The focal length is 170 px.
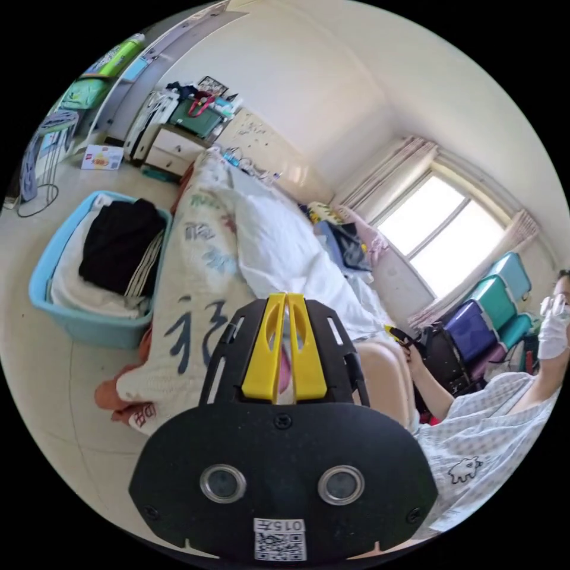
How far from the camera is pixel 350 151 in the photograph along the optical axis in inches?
77.58

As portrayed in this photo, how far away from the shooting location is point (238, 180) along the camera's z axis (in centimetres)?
86.5

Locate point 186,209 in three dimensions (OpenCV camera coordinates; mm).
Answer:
(-267, -212, 359)

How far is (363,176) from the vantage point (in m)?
2.13

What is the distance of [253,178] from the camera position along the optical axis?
1.37m

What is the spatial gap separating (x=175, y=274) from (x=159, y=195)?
136.6 centimetres

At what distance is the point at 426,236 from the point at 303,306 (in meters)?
2.50

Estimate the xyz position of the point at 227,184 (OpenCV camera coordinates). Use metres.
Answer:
(-0.292, -0.512, 0.685)

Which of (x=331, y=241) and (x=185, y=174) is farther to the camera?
(x=185, y=174)

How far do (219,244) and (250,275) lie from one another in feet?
0.36

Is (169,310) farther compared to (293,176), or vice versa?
(293,176)

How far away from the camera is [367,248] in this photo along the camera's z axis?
1630 millimetres

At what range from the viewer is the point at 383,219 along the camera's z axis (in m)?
2.14

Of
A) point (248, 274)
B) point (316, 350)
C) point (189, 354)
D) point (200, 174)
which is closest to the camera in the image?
point (316, 350)

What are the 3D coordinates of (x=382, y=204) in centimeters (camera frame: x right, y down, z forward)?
(131.8, -119.2, 191.6)

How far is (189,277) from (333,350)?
232mm

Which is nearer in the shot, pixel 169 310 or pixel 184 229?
pixel 169 310

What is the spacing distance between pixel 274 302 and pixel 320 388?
64mm

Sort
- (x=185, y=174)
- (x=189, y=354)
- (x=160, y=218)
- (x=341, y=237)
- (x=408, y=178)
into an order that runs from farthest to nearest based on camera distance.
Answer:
1. (x=408, y=178)
2. (x=185, y=174)
3. (x=341, y=237)
4. (x=160, y=218)
5. (x=189, y=354)

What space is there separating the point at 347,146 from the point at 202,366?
3.04 metres

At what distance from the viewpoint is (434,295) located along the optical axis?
1396 millimetres

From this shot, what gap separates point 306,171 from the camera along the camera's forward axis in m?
2.08

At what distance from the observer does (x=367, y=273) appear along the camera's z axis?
0.90m
